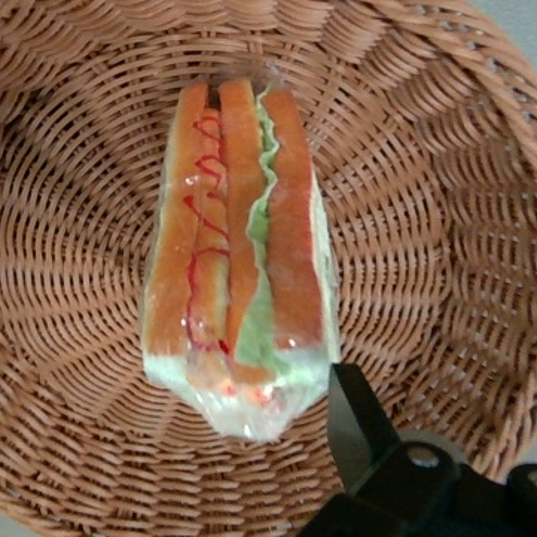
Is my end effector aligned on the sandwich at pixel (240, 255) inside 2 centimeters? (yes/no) no
